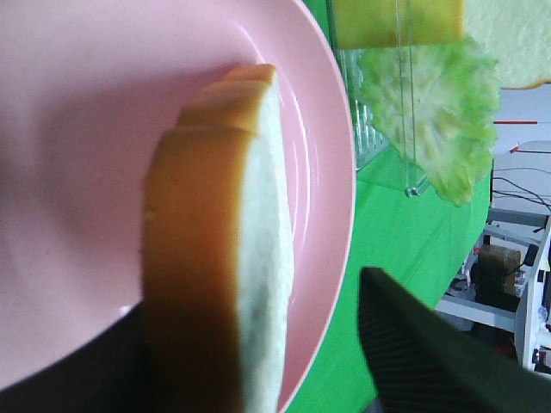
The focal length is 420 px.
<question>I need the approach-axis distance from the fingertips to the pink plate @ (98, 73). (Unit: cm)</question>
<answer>about 4.1 centimetres</answer>
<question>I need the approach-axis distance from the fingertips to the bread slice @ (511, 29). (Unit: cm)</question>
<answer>about 20.9 centimetres</answer>
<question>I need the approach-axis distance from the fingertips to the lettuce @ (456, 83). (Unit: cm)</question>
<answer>about 11.5 centimetres</answer>
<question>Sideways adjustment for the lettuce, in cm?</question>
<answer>right 9.3 centimetres</answer>
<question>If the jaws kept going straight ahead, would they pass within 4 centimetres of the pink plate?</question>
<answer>no</answer>
